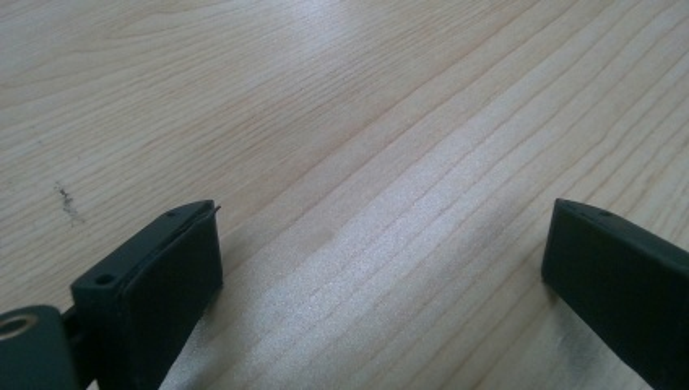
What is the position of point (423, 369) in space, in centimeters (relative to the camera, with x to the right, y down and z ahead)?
(2.0, 4.4, 8.9)

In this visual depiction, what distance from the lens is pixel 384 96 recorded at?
5.01 inches

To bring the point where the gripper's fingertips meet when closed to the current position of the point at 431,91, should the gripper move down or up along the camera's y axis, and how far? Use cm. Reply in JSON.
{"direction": "up", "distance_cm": 4.5}

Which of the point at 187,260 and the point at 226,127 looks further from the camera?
the point at 226,127

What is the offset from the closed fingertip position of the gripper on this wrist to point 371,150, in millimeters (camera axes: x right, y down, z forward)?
(-1, -22, 4)

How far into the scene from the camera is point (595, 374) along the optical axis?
0.290 feet

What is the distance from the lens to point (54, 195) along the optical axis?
0.11 m

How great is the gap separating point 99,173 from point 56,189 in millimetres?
14

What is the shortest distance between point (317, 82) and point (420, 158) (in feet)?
0.16

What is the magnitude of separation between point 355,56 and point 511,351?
0.367 feet

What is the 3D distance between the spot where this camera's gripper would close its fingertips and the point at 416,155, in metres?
0.03

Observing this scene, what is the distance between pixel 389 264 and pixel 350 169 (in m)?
0.03

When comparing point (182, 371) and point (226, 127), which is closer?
point (182, 371)

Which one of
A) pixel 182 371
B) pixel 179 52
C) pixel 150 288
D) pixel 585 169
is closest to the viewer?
pixel 150 288

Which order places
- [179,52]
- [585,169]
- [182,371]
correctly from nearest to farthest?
1. [182,371]
2. [585,169]
3. [179,52]

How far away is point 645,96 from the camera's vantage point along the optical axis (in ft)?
0.41

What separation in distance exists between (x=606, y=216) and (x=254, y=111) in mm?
107

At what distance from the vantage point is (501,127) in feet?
0.40

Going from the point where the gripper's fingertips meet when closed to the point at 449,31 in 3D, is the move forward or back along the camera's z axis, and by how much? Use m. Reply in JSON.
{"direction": "forward", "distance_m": 0.029}

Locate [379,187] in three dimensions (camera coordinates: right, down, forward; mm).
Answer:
(11, -2, 111)

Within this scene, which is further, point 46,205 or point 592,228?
point 46,205

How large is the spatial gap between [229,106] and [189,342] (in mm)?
78

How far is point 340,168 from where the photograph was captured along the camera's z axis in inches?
4.50

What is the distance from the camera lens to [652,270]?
0.204ft

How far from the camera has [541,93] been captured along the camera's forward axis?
0.13 m

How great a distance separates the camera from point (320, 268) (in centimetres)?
10.0

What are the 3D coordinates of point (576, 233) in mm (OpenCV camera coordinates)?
(51, 8, 77)
